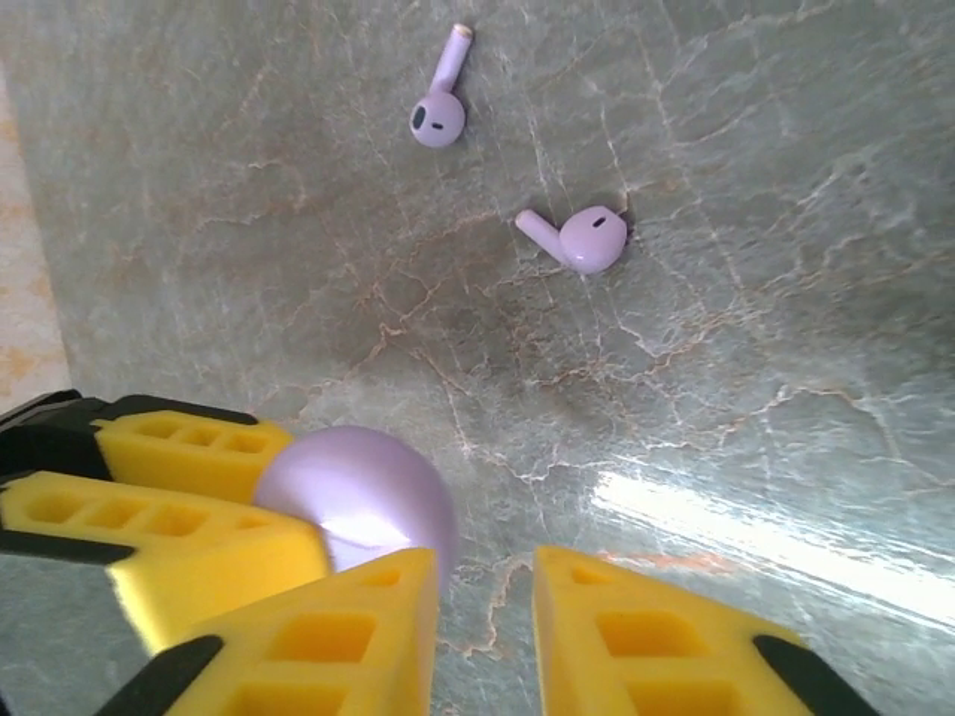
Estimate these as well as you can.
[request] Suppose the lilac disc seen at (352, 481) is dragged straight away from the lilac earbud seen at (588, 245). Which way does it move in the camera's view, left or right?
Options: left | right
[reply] left
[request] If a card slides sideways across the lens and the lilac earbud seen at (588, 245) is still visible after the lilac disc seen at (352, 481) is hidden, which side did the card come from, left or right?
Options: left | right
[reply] left
